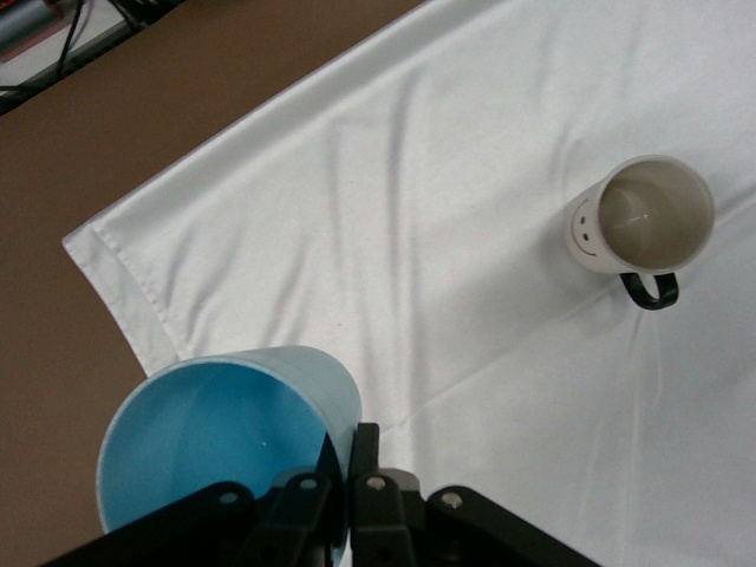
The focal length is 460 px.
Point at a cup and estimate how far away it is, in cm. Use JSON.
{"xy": [644, 221], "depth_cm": 43.6}
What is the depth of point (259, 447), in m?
0.205
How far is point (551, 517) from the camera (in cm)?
44.6
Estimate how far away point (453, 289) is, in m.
0.454
